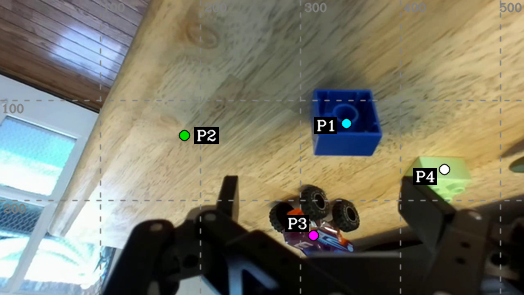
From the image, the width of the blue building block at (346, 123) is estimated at 33 mm.
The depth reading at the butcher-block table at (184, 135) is 205 mm.
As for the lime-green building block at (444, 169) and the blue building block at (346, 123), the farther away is the lime-green building block.
